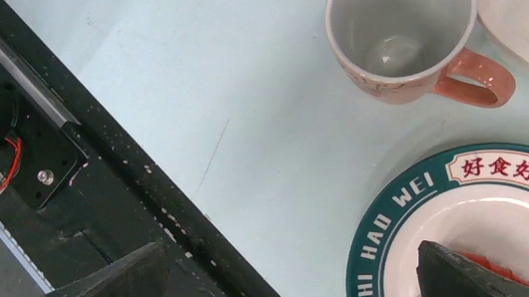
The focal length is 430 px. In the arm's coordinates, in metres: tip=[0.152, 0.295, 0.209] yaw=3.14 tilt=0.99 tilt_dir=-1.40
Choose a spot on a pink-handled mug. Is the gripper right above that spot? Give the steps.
Pink-handled mug: at (402, 6)
Where the gripper would land: (351, 244)
Gap right in the image ~ 0.040 m
Gap up in the image ~ 0.158 m
Image right, in the arm's axes = (cos(yaw), sin(yaw)) = (cos(3.14), sin(3.14)) = (-1.000, 0.002)
Image up, in the arm's axes = (-sin(yaw), cos(yaw)) = (-0.002, -1.000)
Move = gap right * image right + gap up * image up = 0.040 * (-1.000, 0.002) + 0.158 * (-0.002, -1.000) = (-0.040, -0.158) m
Target = tip + move = (0.152, 0.295) + (-0.040, -0.158) = (0.112, 0.137) m
Distance to move = sqrt((-0.040)**2 + (-0.158)**2) = 0.163 m
Lined up (within 0.02 m)? 0.163 >= 0.02, so no
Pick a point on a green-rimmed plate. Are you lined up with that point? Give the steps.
Green-rimmed plate: at (496, 199)
Where the gripper would land: (351, 244)
Gap right in the image ~ 0.103 m
Gap up in the image ~ 0.032 m
Image right, in the arm's axes = (cos(yaw), sin(yaw)) = (cos(3.14), sin(3.14)) = (-1.000, 0.002)
Image up, in the arm's axes = (-sin(yaw), cos(yaw)) = (-0.002, -1.000)
Move = gap right * image right + gap up * image up = 0.103 * (-1.000, 0.002) + 0.032 * (-0.002, -1.000) = (-0.103, -0.032) m
Target = tip + move = (0.152, 0.295) + (-0.103, -0.032) = (0.049, 0.263) m
Distance to move = sqrt((-0.103)**2 + (-0.032)**2) = 0.108 m
Lined up (within 0.02 m)? 0.108 >= 0.02, so no
